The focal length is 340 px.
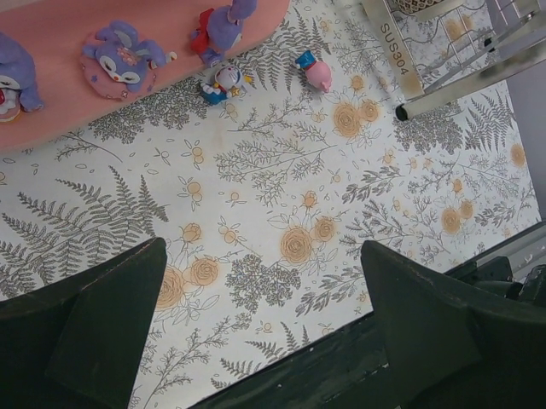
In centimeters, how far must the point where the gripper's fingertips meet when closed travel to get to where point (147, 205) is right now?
19.4

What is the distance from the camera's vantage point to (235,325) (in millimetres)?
333

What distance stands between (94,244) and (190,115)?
0.151 meters

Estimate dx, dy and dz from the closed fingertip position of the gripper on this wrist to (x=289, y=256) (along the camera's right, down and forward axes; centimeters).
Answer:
(2.7, 3.6, 21.7)

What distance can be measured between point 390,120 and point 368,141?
0.053 m

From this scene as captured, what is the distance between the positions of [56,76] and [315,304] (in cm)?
32.6

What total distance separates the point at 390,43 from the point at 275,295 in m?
0.330

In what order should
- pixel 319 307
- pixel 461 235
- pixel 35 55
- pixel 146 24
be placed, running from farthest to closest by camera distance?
pixel 461 235
pixel 319 307
pixel 146 24
pixel 35 55

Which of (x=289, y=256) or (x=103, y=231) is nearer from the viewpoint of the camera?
(x=103, y=231)

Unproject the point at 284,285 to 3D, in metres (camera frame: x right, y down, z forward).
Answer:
(0.020, 0.084, 0.360)

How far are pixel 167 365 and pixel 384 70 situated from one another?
442mm

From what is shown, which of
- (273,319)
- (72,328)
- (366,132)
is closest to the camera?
(72,328)

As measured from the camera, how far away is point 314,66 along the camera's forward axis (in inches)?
14.83

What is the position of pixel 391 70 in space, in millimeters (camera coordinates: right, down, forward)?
(172, -189, 458)

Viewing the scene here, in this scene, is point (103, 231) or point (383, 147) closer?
point (103, 231)

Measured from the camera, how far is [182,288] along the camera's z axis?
0.315 metres

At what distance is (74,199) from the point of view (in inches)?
11.19

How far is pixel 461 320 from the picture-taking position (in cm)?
7.5

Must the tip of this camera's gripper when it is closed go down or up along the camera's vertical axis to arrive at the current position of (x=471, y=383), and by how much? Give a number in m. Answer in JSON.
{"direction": "down", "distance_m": 0.020}

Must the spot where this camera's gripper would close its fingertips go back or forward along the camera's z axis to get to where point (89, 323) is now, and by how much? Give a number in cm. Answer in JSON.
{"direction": "back", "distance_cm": 6.3}

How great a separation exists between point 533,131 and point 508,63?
0.356m

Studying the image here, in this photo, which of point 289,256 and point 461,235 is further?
point 461,235

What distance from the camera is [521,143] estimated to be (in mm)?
577

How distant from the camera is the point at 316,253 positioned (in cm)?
38.1

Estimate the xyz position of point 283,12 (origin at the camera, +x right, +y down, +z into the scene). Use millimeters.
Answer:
(19, -211, 359)

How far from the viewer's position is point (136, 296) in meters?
0.118

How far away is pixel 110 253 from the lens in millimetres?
292
